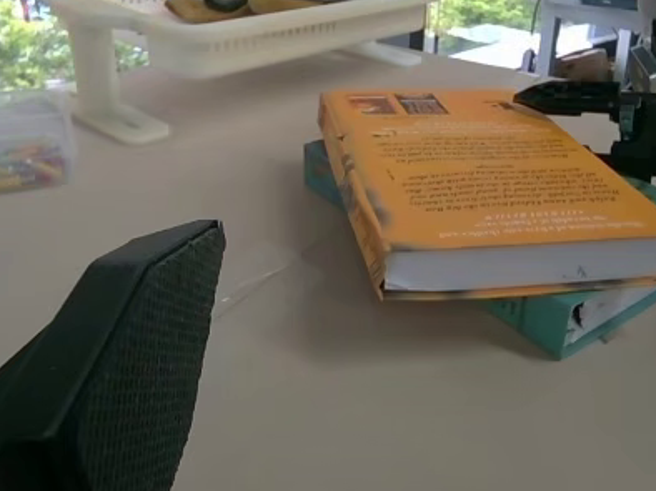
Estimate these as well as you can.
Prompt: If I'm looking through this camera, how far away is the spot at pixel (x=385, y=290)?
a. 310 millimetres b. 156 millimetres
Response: a

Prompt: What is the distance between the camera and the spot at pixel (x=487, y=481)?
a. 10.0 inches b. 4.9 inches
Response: a

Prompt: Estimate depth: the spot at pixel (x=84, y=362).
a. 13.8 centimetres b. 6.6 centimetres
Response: b

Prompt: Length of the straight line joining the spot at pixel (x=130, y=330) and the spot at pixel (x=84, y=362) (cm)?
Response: 0.7 centimetres.

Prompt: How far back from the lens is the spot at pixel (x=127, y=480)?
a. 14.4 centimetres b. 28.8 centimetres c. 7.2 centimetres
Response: c

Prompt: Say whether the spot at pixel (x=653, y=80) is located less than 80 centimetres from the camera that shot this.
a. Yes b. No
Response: a

